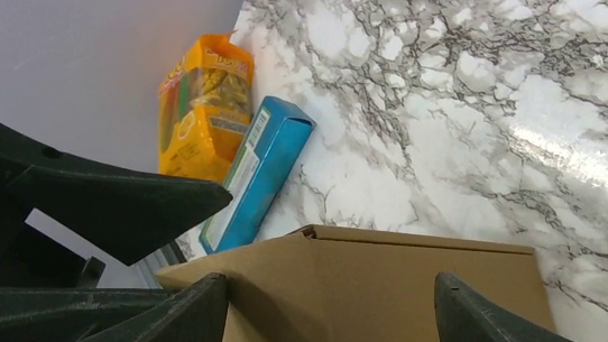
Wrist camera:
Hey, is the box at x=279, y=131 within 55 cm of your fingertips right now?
yes
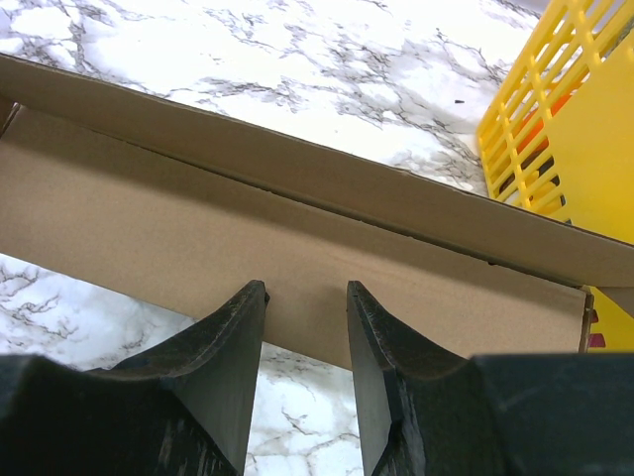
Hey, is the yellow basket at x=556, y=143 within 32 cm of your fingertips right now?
yes
